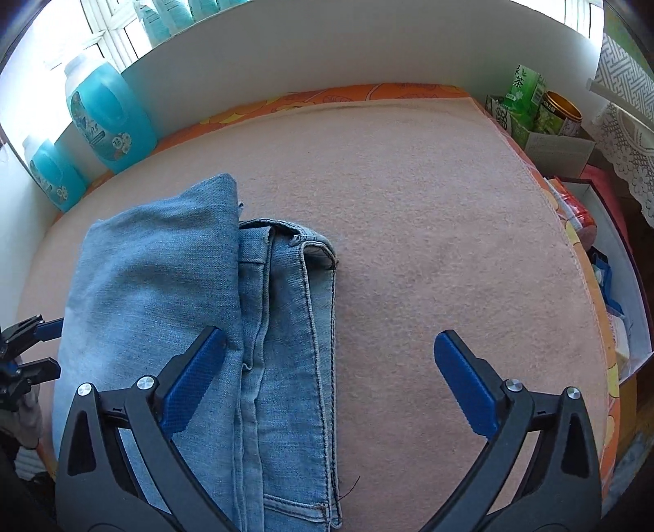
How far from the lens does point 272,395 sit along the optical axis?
0.107 metres

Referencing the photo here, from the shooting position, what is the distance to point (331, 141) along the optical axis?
0.801 ft

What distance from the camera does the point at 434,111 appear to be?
0.845ft

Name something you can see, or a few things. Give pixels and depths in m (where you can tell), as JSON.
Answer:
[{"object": "tin", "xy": [531, 107]}, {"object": "jeans", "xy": [164, 278], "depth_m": 0.113}, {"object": "open box", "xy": [613, 287]}]

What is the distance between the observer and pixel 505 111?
0.260 m

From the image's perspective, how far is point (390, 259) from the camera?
16.1 cm

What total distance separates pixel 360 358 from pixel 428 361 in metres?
0.039

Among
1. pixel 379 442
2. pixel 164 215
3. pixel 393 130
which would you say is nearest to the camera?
pixel 379 442

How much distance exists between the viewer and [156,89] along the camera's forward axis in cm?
30.1

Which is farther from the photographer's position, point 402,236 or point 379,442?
point 402,236

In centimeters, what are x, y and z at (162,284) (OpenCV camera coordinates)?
(-8.8, 1.3, 11.3)

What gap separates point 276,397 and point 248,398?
0.015m

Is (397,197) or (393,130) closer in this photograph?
(397,197)

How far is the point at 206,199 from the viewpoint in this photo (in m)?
0.122

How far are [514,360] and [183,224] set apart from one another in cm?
20.6

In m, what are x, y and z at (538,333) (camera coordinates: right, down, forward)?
(0.134, 0.047, 0.114)

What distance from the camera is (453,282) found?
145 mm
